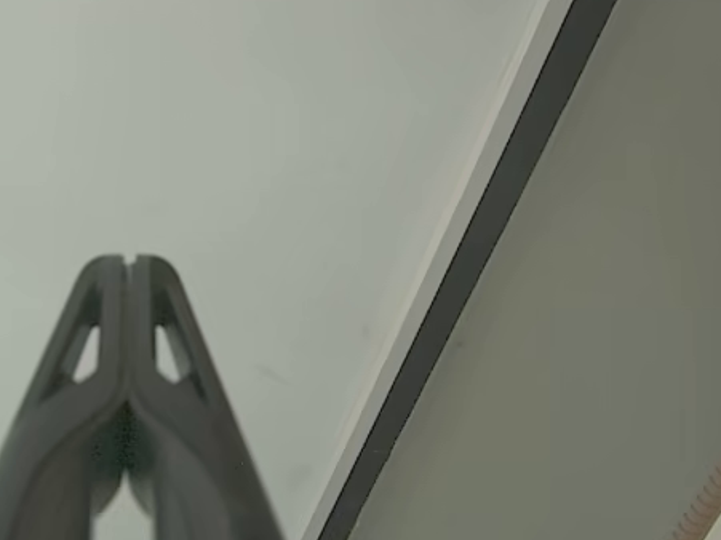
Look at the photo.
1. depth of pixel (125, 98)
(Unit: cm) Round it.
67cm
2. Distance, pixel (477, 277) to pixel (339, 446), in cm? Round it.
28cm
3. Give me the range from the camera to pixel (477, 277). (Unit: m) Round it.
0.91m
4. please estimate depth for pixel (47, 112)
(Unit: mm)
650mm
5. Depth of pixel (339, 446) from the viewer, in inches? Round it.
40in
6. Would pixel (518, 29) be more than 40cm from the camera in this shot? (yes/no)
yes
